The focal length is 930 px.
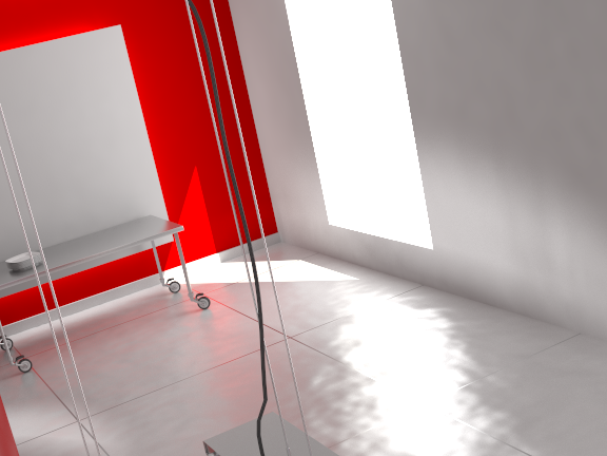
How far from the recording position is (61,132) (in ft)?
23.7

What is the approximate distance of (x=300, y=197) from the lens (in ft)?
26.2

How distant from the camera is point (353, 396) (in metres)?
5.19

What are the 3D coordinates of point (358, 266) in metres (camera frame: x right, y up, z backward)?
(0.44, -0.31, -7.43)

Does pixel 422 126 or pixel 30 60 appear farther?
pixel 30 60

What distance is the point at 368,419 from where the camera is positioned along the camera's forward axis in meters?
4.89

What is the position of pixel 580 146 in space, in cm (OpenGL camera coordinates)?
(144, 43, -499)

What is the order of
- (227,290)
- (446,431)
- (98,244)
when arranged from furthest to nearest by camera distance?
(227,290) > (98,244) > (446,431)

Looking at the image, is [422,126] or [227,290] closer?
[422,126]

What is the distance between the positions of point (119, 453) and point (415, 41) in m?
3.08

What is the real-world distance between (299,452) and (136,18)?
7.05 meters

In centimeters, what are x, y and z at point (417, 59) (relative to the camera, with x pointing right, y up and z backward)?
(72, 106, -599)

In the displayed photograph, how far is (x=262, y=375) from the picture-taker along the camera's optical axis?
1036mm

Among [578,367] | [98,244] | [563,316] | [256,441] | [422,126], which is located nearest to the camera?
[256,441]

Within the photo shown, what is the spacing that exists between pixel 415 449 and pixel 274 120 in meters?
4.08

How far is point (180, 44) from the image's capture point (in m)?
7.92

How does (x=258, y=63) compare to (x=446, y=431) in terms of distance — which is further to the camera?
(x=258, y=63)

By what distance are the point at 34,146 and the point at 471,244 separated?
3.40 meters

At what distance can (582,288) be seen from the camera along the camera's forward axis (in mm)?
5298

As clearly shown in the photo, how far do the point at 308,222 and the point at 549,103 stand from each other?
10.6 feet

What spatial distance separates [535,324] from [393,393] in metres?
1.09

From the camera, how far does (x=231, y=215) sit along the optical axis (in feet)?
27.4

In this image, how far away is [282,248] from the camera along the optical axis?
8.38m
